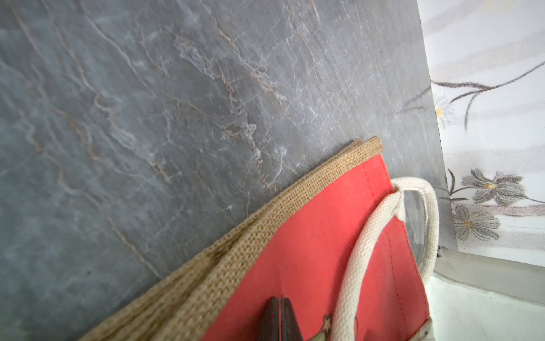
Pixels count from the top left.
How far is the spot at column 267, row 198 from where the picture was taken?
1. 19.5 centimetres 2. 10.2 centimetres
2
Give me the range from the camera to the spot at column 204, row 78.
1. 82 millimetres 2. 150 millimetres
1
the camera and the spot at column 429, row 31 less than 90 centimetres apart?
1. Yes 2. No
1
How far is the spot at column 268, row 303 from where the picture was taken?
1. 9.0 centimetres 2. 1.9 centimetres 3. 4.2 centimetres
1
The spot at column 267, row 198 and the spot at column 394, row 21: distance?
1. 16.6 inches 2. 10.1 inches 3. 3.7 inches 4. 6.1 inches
2
